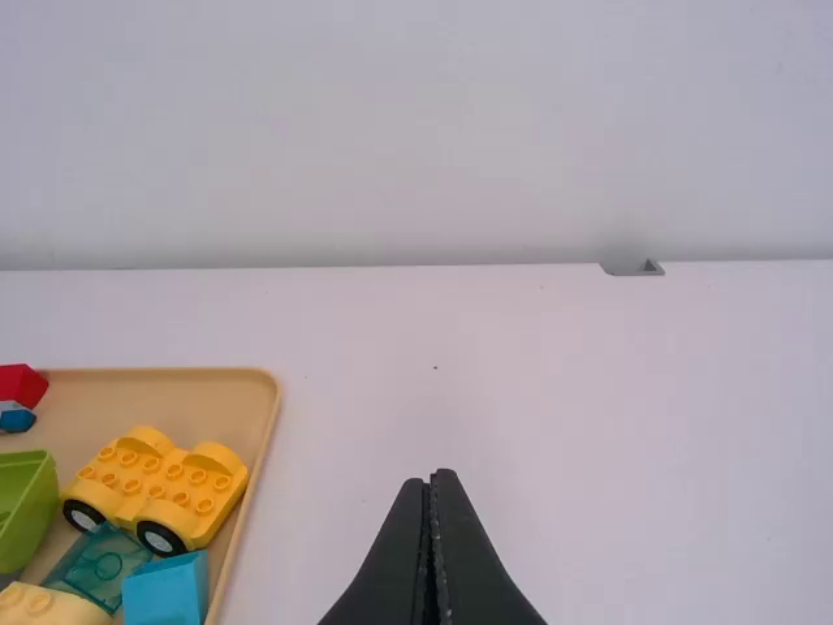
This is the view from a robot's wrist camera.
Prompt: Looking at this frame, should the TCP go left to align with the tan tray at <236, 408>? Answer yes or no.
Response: yes

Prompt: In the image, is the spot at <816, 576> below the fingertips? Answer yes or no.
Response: yes

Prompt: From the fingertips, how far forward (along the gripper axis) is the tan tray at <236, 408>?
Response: roughly 23.6 cm

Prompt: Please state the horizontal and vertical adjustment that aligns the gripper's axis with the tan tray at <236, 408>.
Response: left 14.2 cm, then down 15.2 cm

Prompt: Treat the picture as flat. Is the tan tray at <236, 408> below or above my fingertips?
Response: above

